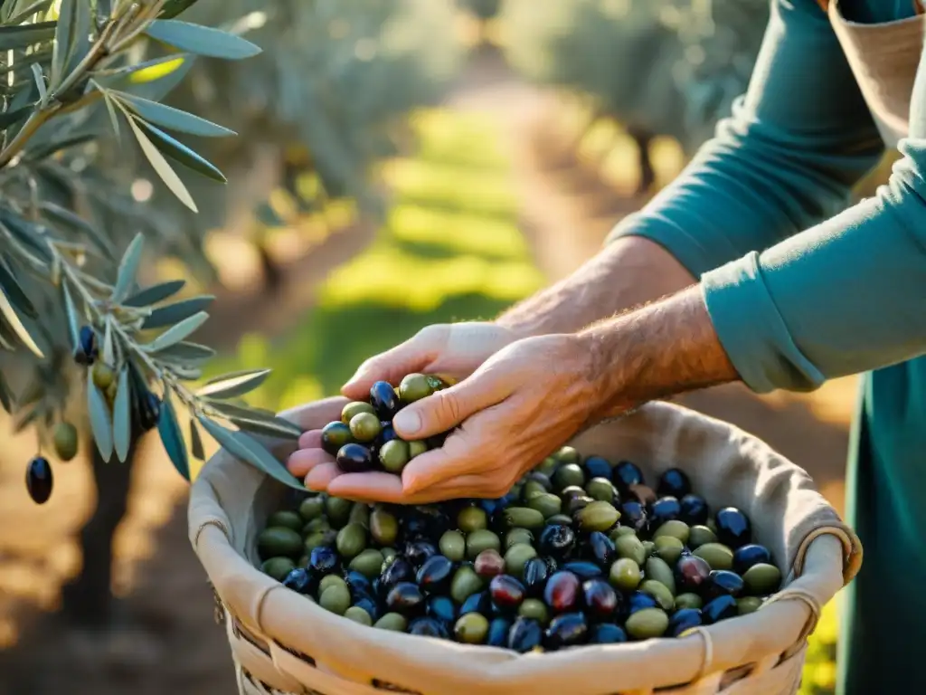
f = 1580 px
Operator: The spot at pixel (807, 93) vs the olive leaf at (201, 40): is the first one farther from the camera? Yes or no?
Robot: yes
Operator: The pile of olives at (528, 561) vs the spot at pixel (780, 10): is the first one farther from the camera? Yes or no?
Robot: no
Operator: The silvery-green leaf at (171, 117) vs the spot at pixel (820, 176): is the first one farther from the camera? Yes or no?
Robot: no
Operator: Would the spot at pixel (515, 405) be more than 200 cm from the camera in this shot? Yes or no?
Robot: no
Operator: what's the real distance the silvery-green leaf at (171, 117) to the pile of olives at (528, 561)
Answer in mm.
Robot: About 331 mm, straight-line.
